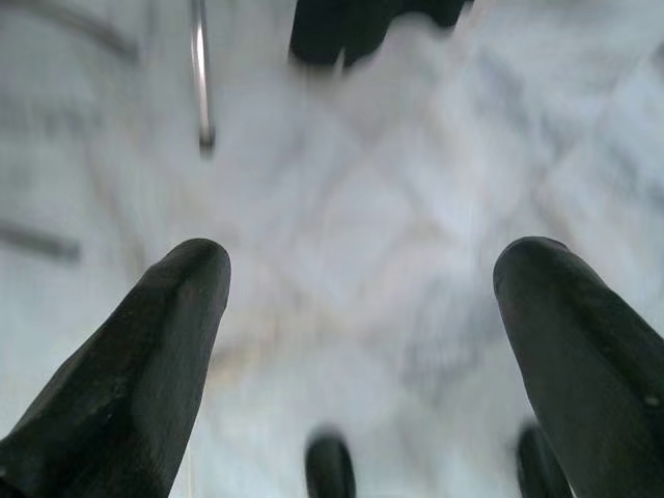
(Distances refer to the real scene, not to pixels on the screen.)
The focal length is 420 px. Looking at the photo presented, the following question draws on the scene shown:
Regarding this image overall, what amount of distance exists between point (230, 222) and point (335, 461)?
409 mm

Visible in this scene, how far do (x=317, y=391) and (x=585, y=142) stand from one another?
69.5cm

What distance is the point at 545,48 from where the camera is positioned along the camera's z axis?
2.760 feet

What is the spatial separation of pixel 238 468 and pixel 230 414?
0.251ft

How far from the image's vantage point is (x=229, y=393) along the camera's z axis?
628mm

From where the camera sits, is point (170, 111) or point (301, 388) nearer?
point (301, 388)

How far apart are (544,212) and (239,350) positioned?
0.59 meters

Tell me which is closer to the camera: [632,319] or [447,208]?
[632,319]

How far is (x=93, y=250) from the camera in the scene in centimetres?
67.2

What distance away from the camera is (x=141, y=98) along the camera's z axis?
787mm

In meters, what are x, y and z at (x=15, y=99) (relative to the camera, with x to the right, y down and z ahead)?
(-0.619, -0.297, 0.800)

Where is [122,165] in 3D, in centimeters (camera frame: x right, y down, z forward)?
(-37.5, -15.3, 73.9)

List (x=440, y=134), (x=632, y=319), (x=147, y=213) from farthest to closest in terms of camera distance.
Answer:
(x=440, y=134), (x=147, y=213), (x=632, y=319)

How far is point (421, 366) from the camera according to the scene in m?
0.66

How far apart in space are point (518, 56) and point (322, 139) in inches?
17.51

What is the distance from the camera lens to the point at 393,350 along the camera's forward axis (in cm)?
66.2

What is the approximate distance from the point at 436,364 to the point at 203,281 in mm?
632

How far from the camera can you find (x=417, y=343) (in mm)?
667

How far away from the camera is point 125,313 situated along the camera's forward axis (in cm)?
6.8

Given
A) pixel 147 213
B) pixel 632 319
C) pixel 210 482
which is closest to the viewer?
pixel 632 319

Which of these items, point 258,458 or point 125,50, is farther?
point 125,50

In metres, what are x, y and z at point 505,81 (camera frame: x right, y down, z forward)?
(0.348, -0.339, 0.822)

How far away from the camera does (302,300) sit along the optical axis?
671 mm
